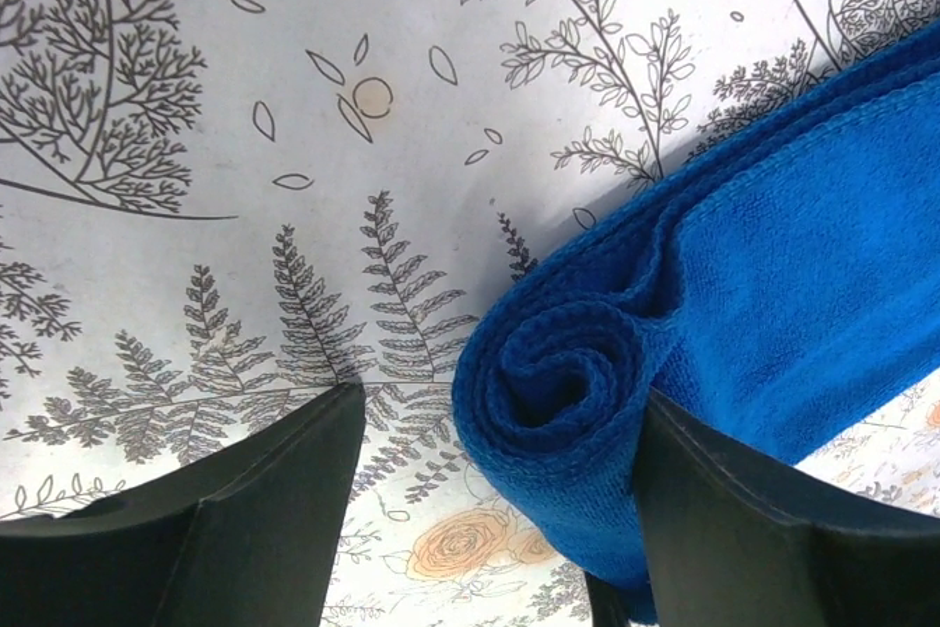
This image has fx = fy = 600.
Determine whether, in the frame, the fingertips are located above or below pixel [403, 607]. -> above
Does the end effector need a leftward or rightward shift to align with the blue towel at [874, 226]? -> right
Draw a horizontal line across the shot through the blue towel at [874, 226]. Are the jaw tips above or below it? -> below
